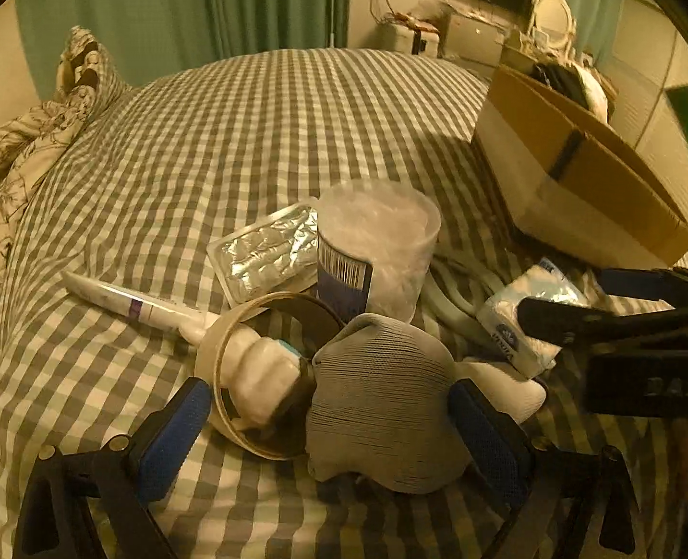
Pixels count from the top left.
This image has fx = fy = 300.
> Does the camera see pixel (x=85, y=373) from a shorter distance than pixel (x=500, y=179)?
yep
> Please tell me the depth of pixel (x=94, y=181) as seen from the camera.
About 23 cm.
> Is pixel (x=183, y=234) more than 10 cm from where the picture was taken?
yep
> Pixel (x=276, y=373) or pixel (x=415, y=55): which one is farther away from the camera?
Farther: pixel (x=415, y=55)
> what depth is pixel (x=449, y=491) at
About 11 cm from the camera.
